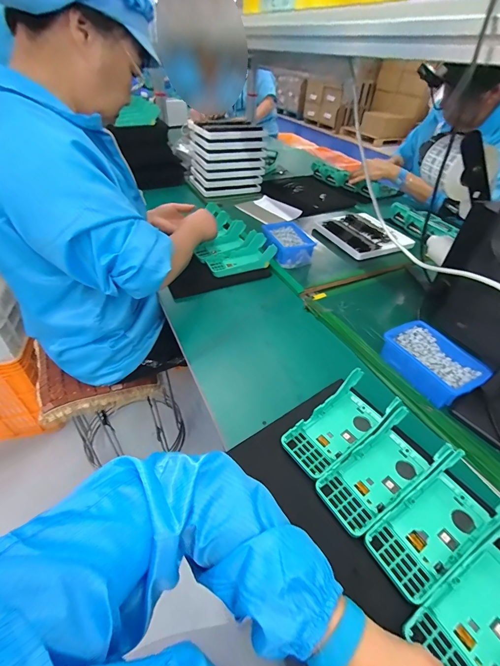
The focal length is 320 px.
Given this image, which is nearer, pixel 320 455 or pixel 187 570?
pixel 320 455

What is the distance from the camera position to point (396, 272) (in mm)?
796

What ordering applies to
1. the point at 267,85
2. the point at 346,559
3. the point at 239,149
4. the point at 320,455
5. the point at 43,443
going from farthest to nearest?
the point at 267,85, the point at 43,443, the point at 239,149, the point at 320,455, the point at 346,559

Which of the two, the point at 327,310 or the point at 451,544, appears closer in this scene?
the point at 451,544

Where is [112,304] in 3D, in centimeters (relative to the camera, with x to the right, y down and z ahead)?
(-27.8, -5.8, 64.3)

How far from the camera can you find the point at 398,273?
79.3 centimetres

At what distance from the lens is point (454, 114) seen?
1.071 m

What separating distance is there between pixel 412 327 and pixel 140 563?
0.533 m

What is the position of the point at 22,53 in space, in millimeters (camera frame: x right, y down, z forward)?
(-359, -441, 502)

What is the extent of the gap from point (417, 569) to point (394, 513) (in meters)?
0.055

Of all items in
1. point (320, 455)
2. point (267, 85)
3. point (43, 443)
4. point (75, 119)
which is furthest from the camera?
point (267, 85)

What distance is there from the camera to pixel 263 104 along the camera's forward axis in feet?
7.534

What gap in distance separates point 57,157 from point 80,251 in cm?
14.1

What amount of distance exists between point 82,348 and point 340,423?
54.0 cm

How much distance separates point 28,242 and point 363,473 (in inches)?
24.73

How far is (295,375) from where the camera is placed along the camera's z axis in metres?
0.845

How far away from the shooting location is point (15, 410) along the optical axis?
1.139 meters

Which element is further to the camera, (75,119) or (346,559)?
(75,119)

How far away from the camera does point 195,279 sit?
2.601 ft

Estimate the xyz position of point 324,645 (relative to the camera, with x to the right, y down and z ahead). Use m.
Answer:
(0.063, 0.268, 0.273)

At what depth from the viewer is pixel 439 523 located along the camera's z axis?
15.04 inches

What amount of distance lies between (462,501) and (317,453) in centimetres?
18.5

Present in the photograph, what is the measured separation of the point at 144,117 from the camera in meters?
1.100
